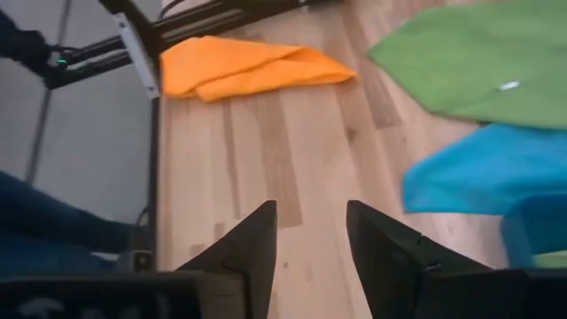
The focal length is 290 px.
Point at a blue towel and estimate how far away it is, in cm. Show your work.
Position in the image: (502, 167)
Opposite edges: (485, 127), (485, 213)
Span in pixels = 213 - 127 = 86 px
Actual span ≈ 11.4 cm
Distance = focal length * actual span / span in pixels = 290 * 11.4 / 86 = 38.4 cm
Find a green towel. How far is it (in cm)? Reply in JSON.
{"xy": [471, 50], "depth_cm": 42.6}
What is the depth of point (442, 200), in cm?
36.6
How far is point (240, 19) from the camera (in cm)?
56.3
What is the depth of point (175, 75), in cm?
51.6
